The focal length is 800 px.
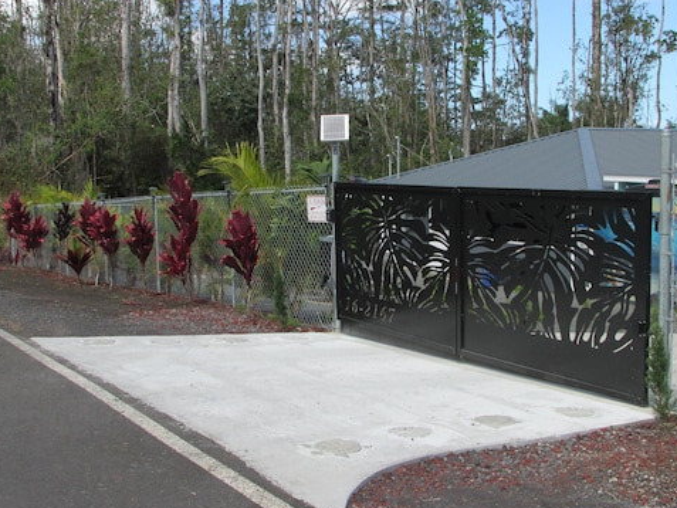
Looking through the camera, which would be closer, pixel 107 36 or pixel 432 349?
pixel 432 349

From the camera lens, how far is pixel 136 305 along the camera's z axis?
12.6 m

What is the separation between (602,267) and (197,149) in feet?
71.8

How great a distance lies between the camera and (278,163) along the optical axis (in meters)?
35.1

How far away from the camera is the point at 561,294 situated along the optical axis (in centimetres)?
659

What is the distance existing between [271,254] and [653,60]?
35479 mm

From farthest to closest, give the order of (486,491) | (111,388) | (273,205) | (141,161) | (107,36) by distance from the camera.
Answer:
(107,36), (141,161), (273,205), (111,388), (486,491)

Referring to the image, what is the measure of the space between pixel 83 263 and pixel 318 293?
8464 mm

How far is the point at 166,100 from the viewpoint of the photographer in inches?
1331

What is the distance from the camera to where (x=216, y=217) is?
1219 centimetres

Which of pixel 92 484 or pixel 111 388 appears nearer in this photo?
pixel 92 484

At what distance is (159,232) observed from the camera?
45.9ft

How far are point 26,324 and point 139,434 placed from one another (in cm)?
556

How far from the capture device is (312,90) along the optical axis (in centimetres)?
4006

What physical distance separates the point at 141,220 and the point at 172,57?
59.7 feet

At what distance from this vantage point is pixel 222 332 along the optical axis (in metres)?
10.1

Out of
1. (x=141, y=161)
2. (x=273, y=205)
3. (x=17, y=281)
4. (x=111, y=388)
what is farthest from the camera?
(x=141, y=161)

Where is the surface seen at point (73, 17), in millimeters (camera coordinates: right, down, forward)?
(-12228, -10897, 36806)

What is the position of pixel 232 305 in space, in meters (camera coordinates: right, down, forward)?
(-1.62, 0.79, 12.18)

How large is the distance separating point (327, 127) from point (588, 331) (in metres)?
4.19

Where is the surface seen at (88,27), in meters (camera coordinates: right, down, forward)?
(-11.28, -10.23, 36.07)

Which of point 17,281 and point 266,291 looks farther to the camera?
point 17,281

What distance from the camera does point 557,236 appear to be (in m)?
6.66
